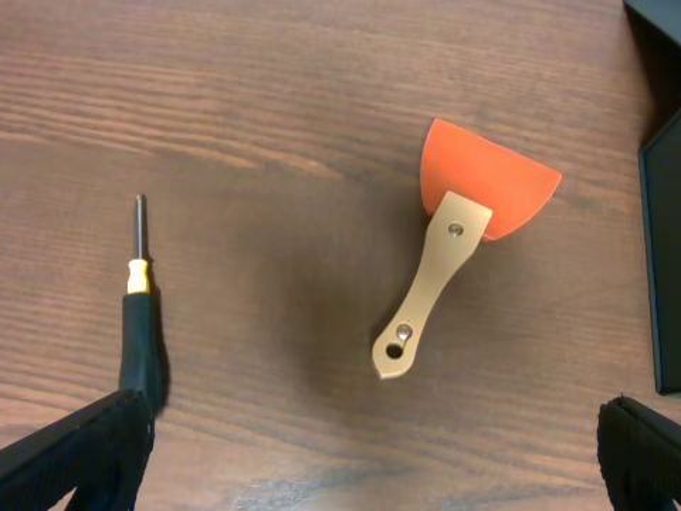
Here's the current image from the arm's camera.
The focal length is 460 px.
Which is nearer to us in this shot, pixel 361,148 or pixel 478,449? Answer in a sentence. Comparing pixel 361,148 and pixel 478,449, the smaller distance from the camera belongs to pixel 478,449.
From the camera's point of view, which is nearer: pixel 660,114 or pixel 615,460? Answer in a sentence. Of pixel 660,114 and pixel 615,460, the lower depth value goes to pixel 615,460.
Guess how far pixel 311,66 is from the lens. Answer in a sentence. The photo places pixel 311,66 at a depth of 36.9 centimeters.
Range to pixel 510,442? Answer in a sentence. Along the camera's viewing axis, pixel 510,442 is 26.0 centimeters out.
If I'm looking through this camera, how far away is pixel 613,134? Answer in a sentence. Pixel 613,134 sits 33.6 centimeters from the camera.
